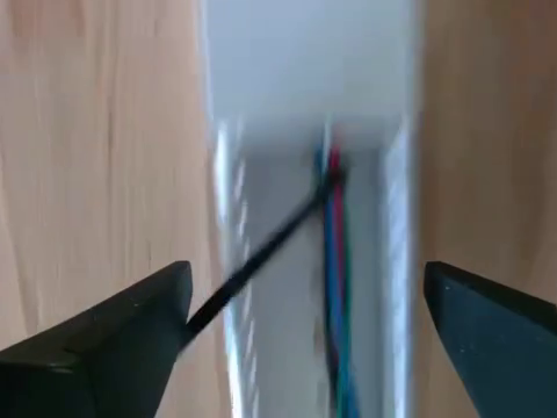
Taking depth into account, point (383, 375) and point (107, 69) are 0.175 m apart.
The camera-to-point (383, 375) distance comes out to 0.161 m.
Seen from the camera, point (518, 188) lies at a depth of 0.148 m.
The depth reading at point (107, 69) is 0.155 m.
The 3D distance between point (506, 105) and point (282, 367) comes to 0.141 m.
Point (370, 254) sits 0.155 m from the camera.
